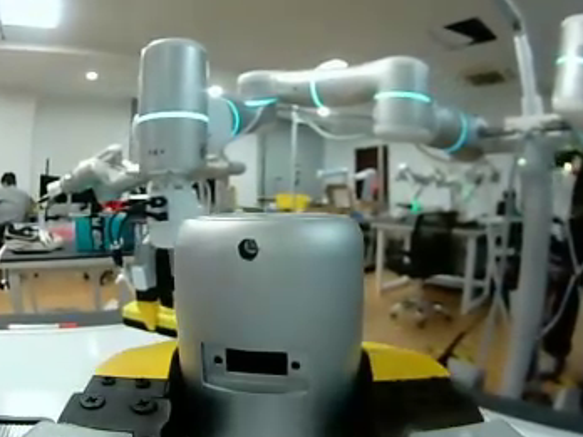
The range offset of the whiteboard at column 37, row 357 beyond the inspection probe at column 270, row 365 is 33 cm.
Depth-wise, of the point at column 479, row 0 and the point at column 406, row 288, the nearer is the point at column 479, row 0.
Straight-line distance, the point at column 406, row 288 to the inspection probe at column 270, row 365: 393 cm.
Checking the point at column 42, row 173 against the point at column 468, row 243, the farther from the camera turns out to be the point at column 42, row 173.
The distance from the camera to the point at column 322, row 4 is 258 cm.
In camera coordinates, the point at column 133, row 392 has a depth of 7 cm.
The real-world distance between the point at column 66, row 96 and the whiteboard at column 37, row 357 is approximately 483 cm.
